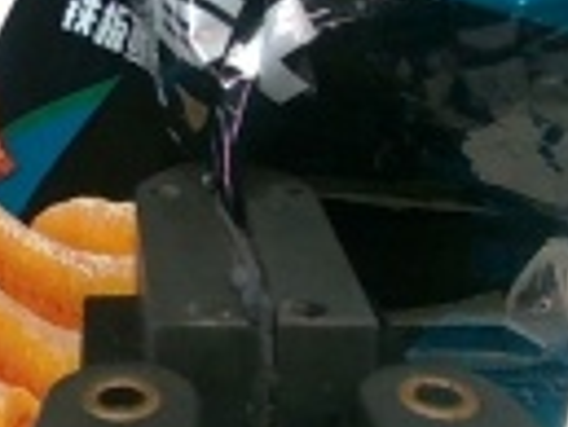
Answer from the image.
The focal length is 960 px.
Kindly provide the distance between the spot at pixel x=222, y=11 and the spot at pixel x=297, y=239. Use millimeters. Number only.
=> 24
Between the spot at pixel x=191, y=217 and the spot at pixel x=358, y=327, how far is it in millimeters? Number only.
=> 24
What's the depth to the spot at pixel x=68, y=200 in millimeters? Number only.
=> 120
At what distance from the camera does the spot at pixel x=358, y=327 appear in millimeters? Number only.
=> 80
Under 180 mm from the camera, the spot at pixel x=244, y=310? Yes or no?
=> Yes
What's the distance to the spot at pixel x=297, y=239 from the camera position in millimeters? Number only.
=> 91
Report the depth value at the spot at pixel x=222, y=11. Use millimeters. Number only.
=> 95
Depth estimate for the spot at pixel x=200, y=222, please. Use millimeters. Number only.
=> 96
